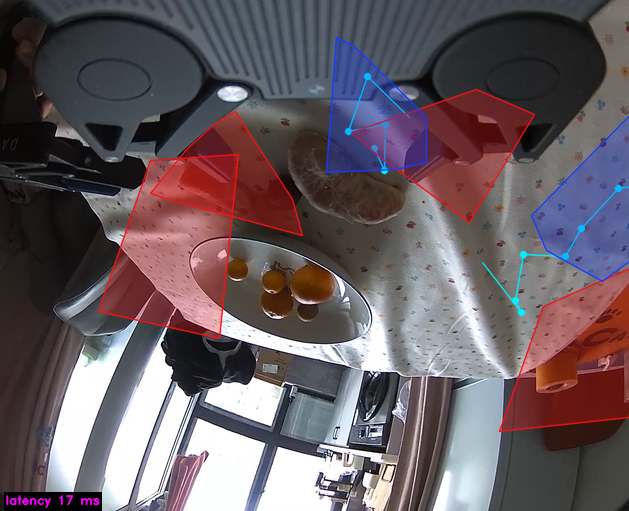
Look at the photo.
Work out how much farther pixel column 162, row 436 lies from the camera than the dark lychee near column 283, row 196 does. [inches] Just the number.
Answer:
57.9
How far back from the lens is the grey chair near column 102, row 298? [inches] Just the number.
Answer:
37.5
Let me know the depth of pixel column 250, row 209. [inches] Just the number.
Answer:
9.8
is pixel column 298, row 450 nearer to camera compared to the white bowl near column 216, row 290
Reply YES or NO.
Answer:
NO
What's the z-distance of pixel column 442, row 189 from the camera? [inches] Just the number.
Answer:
7.3
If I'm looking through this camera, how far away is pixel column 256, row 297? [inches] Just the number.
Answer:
14.7
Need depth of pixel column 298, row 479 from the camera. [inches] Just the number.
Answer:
86.0
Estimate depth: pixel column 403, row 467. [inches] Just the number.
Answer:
38.0
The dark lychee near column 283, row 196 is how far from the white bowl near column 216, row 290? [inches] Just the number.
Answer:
7.7
